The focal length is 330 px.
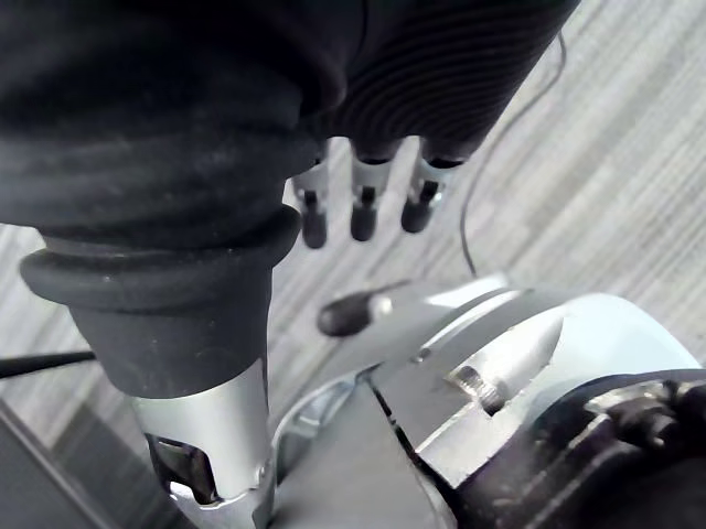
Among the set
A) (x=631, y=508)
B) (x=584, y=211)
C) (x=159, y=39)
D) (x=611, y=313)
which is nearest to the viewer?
(x=159, y=39)

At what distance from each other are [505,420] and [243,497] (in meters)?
0.063

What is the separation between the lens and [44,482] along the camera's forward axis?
0.395m

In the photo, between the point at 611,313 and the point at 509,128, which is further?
the point at 509,128

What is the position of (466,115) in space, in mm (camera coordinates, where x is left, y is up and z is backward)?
(-34, 45, -93)

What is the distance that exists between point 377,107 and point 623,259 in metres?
0.579

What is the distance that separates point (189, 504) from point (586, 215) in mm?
610

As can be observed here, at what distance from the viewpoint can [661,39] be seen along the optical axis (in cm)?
49.2

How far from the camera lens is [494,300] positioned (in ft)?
0.299

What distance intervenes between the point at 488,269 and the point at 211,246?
54.3 cm

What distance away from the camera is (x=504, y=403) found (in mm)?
76

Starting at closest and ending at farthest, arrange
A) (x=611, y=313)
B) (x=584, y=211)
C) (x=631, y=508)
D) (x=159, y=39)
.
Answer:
1. (x=159, y=39)
2. (x=631, y=508)
3. (x=611, y=313)
4. (x=584, y=211)

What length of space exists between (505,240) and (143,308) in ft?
1.844

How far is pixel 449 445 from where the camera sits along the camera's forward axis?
0.076 m

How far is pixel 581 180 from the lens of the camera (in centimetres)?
51.1

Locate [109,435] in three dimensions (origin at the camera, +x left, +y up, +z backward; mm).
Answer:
(470, -316, -673)

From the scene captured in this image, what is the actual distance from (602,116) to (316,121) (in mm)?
622

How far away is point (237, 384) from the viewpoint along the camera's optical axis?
0.064 m

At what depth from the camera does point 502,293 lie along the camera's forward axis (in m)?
0.094

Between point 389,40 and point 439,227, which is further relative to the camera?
point 439,227

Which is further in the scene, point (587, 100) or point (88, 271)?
point (587, 100)

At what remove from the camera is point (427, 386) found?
87 mm

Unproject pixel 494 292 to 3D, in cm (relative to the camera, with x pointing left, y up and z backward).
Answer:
(-4.3, -0.4, -9.7)
